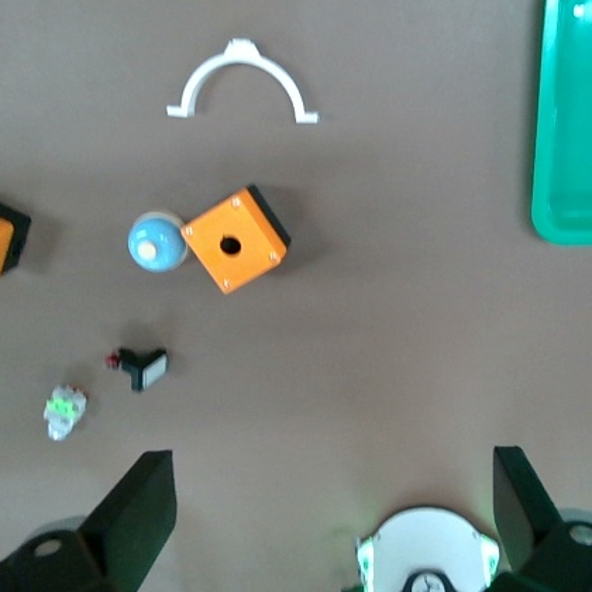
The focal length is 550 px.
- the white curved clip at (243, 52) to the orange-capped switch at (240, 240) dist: 181 mm
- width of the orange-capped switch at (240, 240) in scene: 87 mm
